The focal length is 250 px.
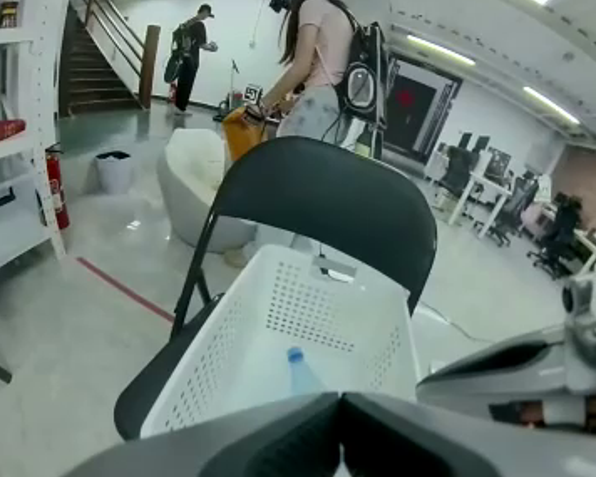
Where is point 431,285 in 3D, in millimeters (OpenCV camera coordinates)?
(946, 326, 1621)

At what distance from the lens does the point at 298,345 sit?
0.498 m

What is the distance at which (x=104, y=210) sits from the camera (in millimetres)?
1512

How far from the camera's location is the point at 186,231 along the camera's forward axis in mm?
1379

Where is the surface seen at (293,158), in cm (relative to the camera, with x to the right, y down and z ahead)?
(-1.0, -15.4, 48.1)

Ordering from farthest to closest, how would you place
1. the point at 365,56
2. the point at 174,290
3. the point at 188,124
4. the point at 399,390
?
the point at 188,124 → the point at 174,290 → the point at 365,56 → the point at 399,390

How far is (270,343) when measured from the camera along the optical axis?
489mm

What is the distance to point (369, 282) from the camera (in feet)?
1.389

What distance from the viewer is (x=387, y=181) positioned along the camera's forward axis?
0.448 meters

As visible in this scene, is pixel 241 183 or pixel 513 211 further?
pixel 513 211

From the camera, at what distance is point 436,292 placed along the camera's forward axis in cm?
156.0

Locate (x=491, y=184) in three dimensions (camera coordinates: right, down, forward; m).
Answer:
(2.345, -0.727, 2.568)

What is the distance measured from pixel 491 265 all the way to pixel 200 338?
295.2 cm

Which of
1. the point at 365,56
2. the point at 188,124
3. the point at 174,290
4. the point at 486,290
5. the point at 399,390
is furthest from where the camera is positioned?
the point at 188,124

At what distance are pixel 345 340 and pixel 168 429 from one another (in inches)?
14.58

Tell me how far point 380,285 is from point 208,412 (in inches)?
13.29

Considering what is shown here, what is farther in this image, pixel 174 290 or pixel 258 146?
pixel 174 290

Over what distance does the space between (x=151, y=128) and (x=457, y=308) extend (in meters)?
4.217

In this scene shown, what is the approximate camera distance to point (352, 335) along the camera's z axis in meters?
0.474

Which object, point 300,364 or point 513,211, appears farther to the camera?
point 513,211

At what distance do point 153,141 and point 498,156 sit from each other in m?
4.188

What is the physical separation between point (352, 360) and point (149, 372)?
39.7 cm

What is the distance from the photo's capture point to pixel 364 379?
40.4 cm
